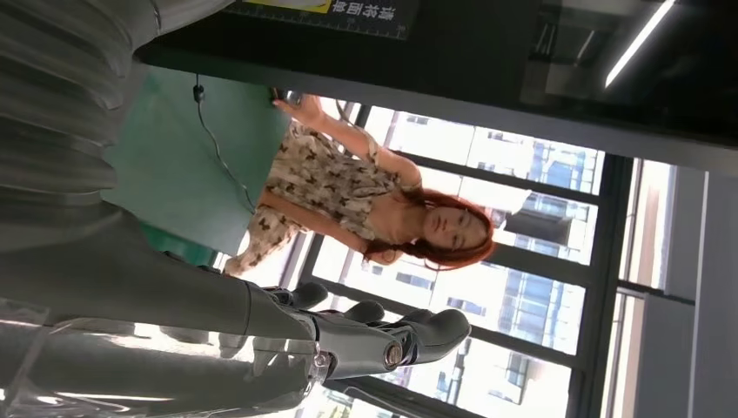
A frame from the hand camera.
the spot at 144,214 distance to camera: 19.3 in.
